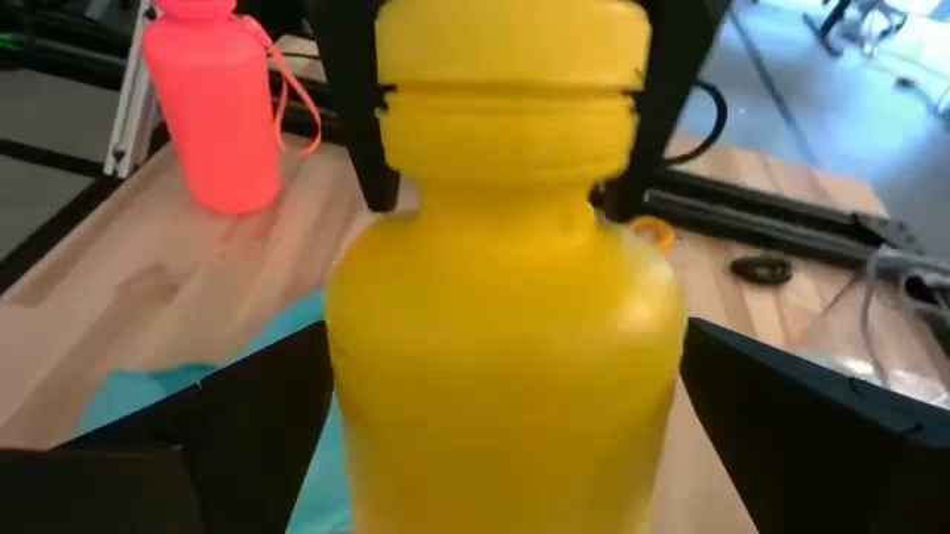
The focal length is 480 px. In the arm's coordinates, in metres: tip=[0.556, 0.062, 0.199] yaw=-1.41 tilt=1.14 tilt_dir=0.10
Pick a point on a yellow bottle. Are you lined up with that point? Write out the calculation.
Yellow bottle: pixel (506, 312)
Spot straight below the gripper: (519, 345)
Error right in the image: about -0.010 m
Error up in the image: about -0.019 m, after correcting for the viewing angle (in raw pixels, the point is above the landing spot)
Image right, in the arm's axes = (cos(yaw), sin(yaw)) = (cos(-1.41), sin(-1.41)) = (0.160, -0.987)
Image up, in the arm's axes = (-sin(yaw), cos(yaw)) = (0.987, 0.160)
Move = error right * image right + error up * image up = -0.010 * (0.160, -0.987) + (-0.019) * (0.987, 0.160) = (-0.020, 0.007) m
New position = tip + move = (0.556, 0.062) + (-0.020, 0.007) = (0.536, 0.069) m
Length of the move = sqrt((-0.020)^2 + 0.007^2) = 0.021 m
Lined up (within 0.02 m)? 0.021 >= 0.02, so no
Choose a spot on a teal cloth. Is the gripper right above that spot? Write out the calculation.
Teal cloth: pixel (134, 390)
Spot straight below the gripper: (519, 345)
Error right in the image: about -0.174 m
Error up in the image: about 0.069 m, after correcting for the viewing angle (in raw pixels, the point is below the landing spot)
Image right, in the arm's axes = (cos(yaw), sin(yaw)) = (cos(-1.41), sin(-1.41)) = (0.160, -0.987)
Image up, in the arm's axes = (-sin(yaw), cos(yaw)) = (0.987, 0.160)
Move = error right * image right + error up * image up = -0.174 * (0.160, -0.987) + 0.069 * (0.987, 0.160) = (0.040, 0.183) m
New position = tip + move = (0.556, 0.062) + (0.040, 0.183) = (0.596, 0.245) m
Length of the move = sqrt(0.040^2 + 0.183^2) = 0.187 m
Lined up (within 0.02 m)? 0.187 >= 0.02, so no
